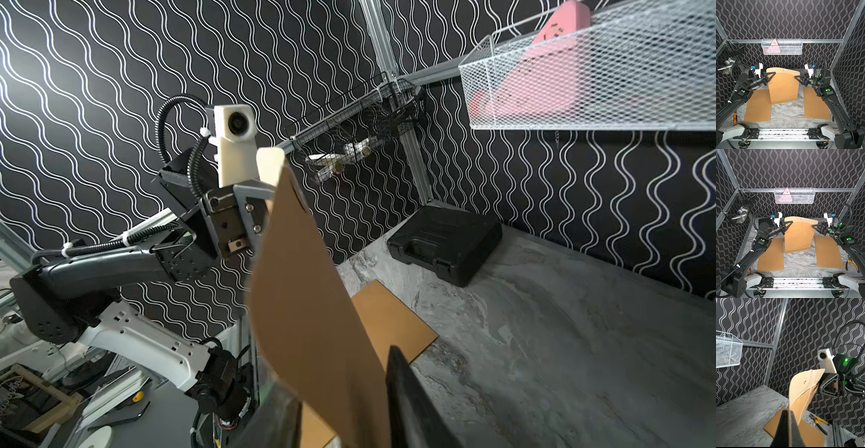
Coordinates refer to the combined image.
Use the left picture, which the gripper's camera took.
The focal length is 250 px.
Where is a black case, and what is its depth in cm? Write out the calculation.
Pixel: (445, 244)
Edges: (406, 221), (488, 257)
Span in pixels = √((488 - 406)² + (257 - 221)²) = 90 px
Real span ≈ 23.4 cm
Depth = focal length × real span / span in pixels = 250 × 23.4 / 90 = 65.0 cm
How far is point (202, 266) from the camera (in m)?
0.36
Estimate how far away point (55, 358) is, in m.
1.03
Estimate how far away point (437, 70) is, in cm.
60.6
